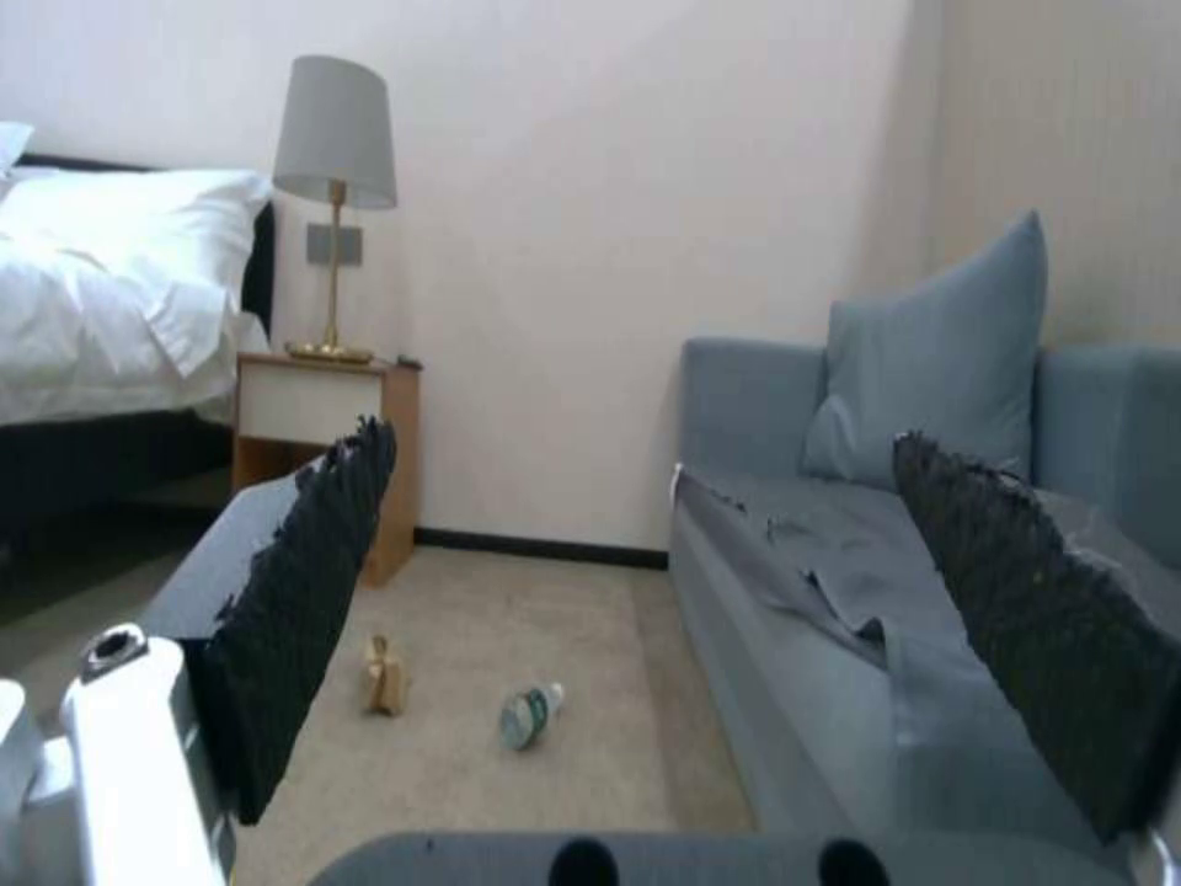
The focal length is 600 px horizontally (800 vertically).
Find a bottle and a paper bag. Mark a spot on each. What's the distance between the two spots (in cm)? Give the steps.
Bottle: pixel (530, 714), depth ≈ 99.0 cm
Paper bag: pixel (386, 674), depth ≈ 105.0 cm
Gap in the image plane ≈ 26.1 cm
Depth gap = 105.0 - 99.0 = 6.0 cm
Distance = √(gap in the image plane² + depth gap²) = √(26.1² + 6.0²) = 26.8 cm
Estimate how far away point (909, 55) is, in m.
1.906
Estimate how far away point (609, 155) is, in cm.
193.1
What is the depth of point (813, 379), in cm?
179.0
